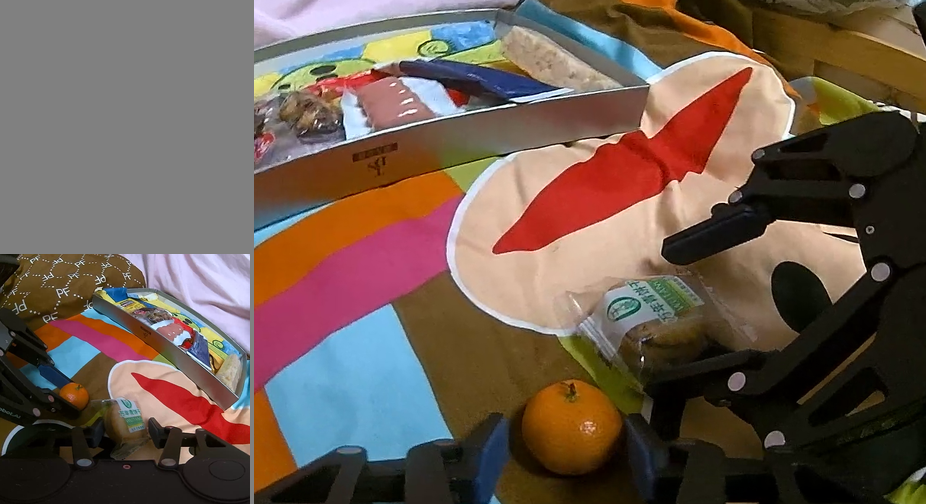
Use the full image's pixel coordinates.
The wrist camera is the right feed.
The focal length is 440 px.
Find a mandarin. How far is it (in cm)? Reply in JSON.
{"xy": [572, 426], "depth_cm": 14.8}
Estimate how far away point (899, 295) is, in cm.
10.8
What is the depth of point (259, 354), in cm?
14.4
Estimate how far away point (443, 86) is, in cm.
24.1
